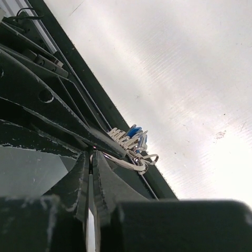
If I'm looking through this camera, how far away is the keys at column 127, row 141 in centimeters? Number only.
24.8
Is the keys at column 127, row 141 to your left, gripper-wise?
No.
